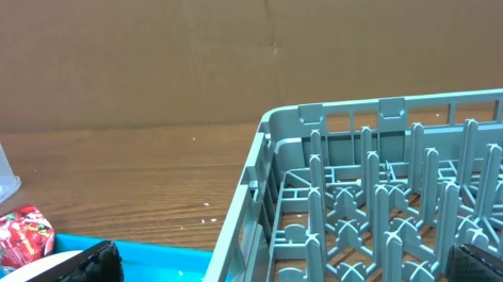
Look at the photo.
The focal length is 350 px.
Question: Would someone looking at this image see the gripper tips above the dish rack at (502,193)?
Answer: no

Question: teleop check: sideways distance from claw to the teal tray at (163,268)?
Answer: left 12.1 centimetres

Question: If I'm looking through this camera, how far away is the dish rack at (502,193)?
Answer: 34.8 centimetres

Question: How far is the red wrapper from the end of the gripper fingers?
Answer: 41.2 centimetres

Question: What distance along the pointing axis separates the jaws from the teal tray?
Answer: 18.3 centimetres

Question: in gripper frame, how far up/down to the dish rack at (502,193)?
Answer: down 12.7 centimetres

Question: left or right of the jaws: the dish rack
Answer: right

